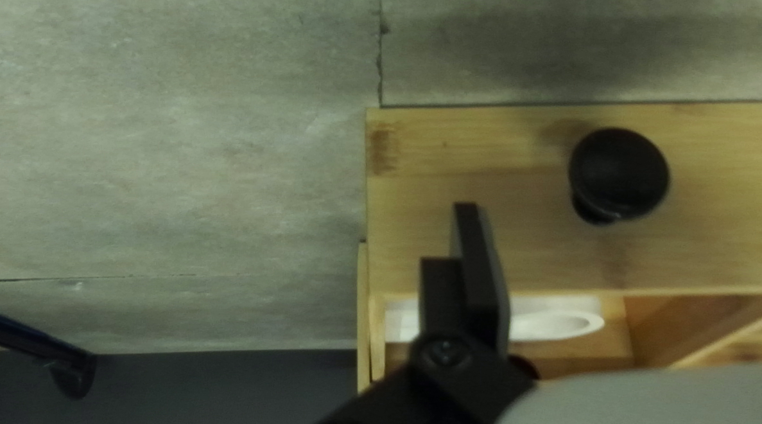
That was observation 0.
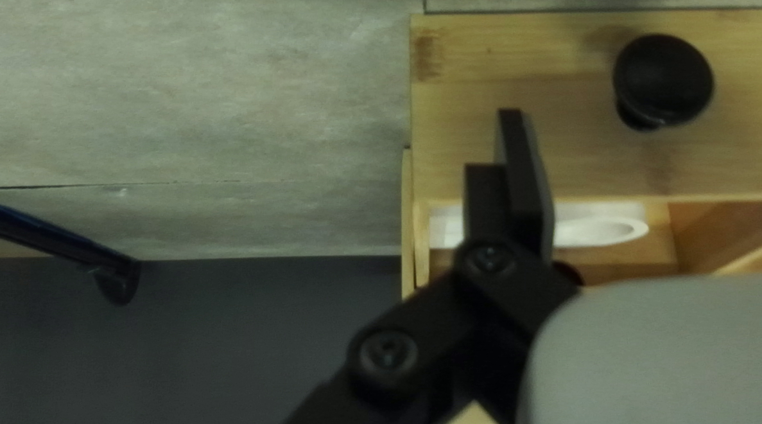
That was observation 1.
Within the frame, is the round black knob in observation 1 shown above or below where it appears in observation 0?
above
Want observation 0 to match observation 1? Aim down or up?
down
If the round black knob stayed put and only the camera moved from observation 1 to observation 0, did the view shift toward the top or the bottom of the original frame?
the top
